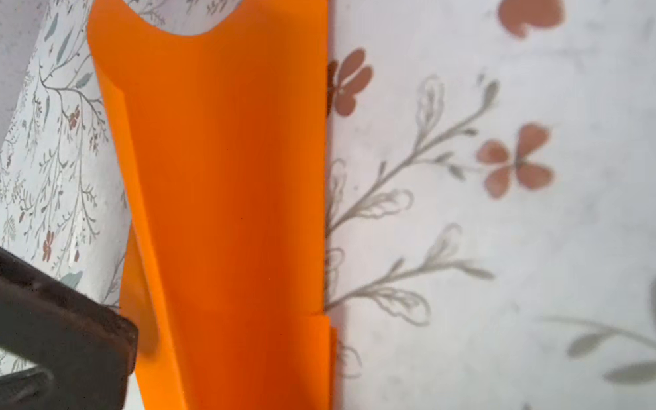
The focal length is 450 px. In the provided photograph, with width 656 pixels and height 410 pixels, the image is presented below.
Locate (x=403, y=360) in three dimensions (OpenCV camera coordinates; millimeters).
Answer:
(13, 27, 86)

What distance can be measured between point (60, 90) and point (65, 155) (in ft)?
0.224

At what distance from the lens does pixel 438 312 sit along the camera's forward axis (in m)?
0.085

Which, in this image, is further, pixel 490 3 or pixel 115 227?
pixel 115 227

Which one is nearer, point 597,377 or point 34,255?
point 597,377

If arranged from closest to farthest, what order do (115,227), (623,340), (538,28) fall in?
1. (623,340)
2. (538,28)
3. (115,227)

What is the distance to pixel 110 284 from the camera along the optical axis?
0.548 feet

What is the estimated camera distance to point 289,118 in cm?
11.7

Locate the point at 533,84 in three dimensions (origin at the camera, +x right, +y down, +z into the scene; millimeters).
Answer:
(33, -18, 87)

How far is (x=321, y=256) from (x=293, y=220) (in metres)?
0.011

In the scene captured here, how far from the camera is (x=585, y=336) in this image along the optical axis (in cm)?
7.2

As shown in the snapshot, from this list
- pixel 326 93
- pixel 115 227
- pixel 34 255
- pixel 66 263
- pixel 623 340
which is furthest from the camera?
pixel 34 255

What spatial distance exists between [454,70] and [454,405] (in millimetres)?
58

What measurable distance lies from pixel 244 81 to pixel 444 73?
5.4cm

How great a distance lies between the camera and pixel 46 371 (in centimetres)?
7.5

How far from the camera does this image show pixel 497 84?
9.1cm

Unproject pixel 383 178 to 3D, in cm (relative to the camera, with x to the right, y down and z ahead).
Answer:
(1.0, -0.5, 10.0)

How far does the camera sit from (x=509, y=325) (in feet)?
0.255

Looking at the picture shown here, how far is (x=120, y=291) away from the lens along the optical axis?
157mm

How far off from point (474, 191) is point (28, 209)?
298mm

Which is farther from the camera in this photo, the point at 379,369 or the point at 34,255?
the point at 34,255

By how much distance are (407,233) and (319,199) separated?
0.023 m

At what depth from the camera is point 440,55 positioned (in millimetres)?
100
